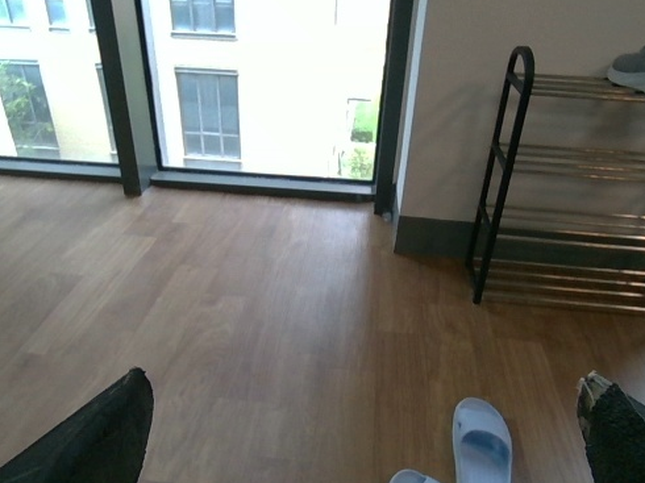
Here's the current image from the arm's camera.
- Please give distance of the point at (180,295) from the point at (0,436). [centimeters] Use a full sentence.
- A string stretched from the point at (180,295) to the point at (0,436) would measure 44.8 cm.
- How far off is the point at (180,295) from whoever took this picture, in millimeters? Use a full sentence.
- Along the camera's viewing axis, the point at (180,295) is 1155 mm out.
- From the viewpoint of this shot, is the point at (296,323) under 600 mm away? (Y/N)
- N
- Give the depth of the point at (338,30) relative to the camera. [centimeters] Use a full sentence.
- From the viewpoint of this photo, the point at (338,30) is 166.9 cm away.
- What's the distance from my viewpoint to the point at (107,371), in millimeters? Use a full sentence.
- Seen from the camera, the point at (107,371) lies at a depth of 932 mm.
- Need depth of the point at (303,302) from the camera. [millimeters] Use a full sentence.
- From where the picture was taken, the point at (303,302) is about 1140 mm away.
